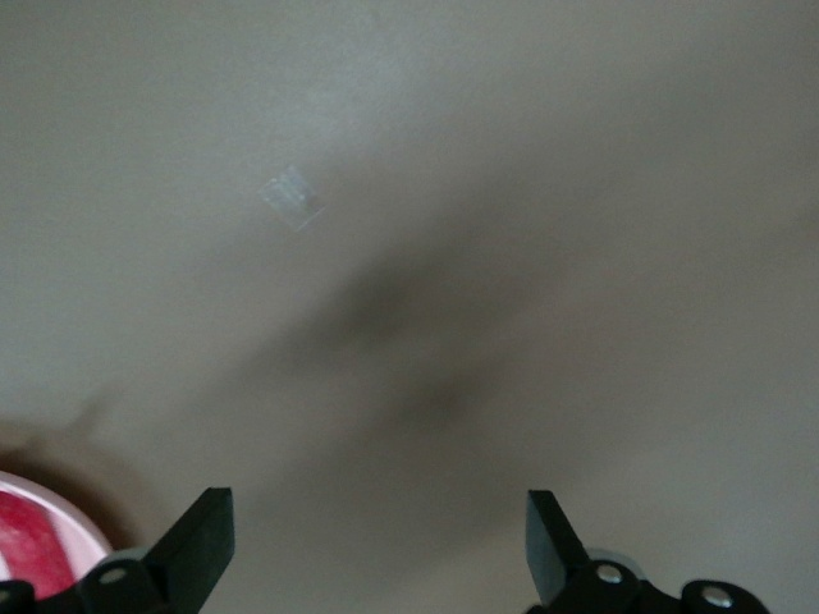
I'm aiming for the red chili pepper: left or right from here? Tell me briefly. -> Looks like left.
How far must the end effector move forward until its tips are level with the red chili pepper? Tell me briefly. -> 12.7 centimetres from the fingertips.
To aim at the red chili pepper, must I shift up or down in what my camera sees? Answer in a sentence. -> It's down.
